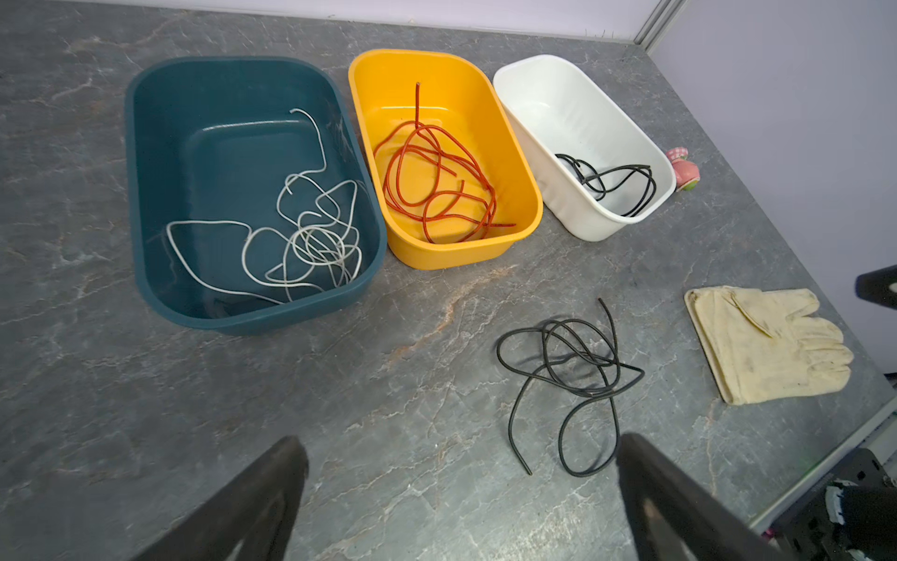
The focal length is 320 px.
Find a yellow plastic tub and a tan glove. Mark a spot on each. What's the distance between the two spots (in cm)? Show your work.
Yellow plastic tub: at (459, 100), depth ~ 41.2 cm
Tan glove: at (777, 353), depth ~ 40.1 cm
Difference in the image plane ~ 50.8 cm
Depth difference = 41.2 - 40.1 = 1.1 cm
Total distance = sqrt(difference in the image plane**2 + depth difference**2) = sqrt(50.8**2 + 1.1**2) = 50.8 cm
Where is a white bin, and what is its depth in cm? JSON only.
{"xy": [565, 118], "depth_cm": 47.9}
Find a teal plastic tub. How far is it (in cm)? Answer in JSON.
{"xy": [216, 139], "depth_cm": 32.2}
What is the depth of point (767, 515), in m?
0.320
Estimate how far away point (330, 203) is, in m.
0.327
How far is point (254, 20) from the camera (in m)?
0.414
